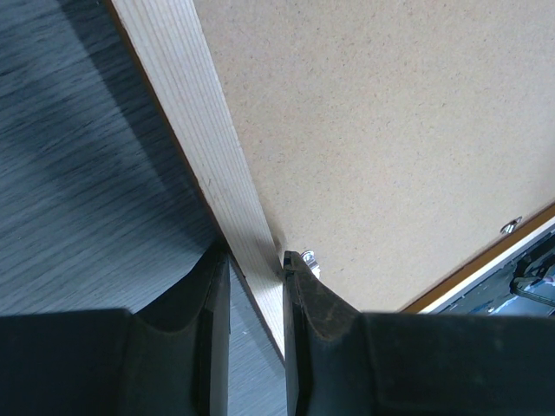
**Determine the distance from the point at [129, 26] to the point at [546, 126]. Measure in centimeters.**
22.7 cm

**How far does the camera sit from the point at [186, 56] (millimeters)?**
92 mm

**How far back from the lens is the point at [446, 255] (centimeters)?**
25.0 cm

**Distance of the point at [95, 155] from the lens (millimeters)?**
102 mm

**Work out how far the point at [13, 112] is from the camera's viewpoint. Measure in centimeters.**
8.5 cm

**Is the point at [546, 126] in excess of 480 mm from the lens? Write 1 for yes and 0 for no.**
0

